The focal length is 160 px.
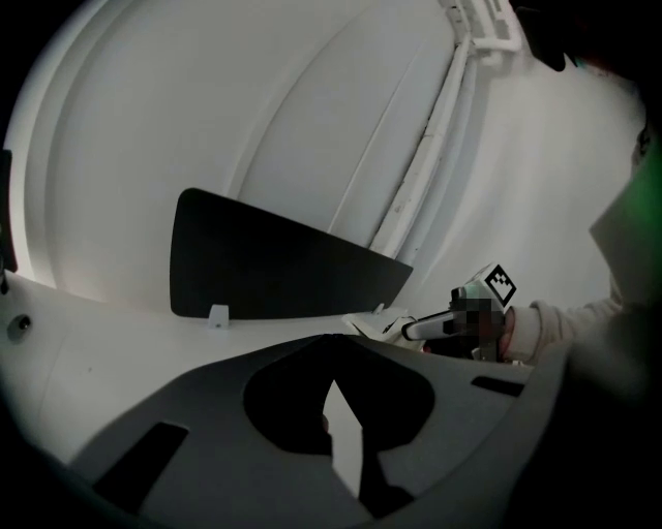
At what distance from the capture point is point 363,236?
0.62 m

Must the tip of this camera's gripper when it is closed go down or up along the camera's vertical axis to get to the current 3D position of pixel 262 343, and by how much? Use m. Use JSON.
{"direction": "down", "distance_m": 0.126}

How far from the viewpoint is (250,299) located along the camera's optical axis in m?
0.30

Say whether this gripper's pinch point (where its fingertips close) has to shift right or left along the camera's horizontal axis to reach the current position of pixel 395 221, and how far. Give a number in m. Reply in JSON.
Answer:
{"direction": "right", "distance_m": 0.241}

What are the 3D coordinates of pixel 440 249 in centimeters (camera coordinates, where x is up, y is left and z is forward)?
(8.6, -64.9, 83.7)

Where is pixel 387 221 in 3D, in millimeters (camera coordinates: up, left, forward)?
(175, -226, 616)

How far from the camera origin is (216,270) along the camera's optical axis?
0.24 meters

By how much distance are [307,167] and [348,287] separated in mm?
359

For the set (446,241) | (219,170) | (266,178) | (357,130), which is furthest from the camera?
(446,241)

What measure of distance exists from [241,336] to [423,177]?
77.8cm

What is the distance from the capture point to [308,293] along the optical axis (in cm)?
39.3

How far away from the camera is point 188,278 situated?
0.692 ft

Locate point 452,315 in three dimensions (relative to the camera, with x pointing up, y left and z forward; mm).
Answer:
(-72, -165, 179)

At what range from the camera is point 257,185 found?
1.043ft

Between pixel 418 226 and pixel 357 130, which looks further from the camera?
pixel 418 226

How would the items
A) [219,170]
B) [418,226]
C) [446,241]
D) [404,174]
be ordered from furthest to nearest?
[446,241] > [418,226] > [404,174] > [219,170]

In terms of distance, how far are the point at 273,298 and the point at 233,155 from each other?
323 mm

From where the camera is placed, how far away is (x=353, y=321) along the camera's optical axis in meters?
0.57

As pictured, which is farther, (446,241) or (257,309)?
(446,241)

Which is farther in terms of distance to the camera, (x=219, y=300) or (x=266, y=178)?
(x=266, y=178)

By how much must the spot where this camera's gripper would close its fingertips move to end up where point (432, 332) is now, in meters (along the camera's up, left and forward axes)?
(-0.044, -0.133, 0.078)

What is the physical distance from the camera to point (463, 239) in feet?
2.45

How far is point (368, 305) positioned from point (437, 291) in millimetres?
528

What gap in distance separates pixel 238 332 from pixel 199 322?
0.09m

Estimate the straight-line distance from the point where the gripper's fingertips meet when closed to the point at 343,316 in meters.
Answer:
0.49

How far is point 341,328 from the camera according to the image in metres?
0.51

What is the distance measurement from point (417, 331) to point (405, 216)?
48.4 centimetres
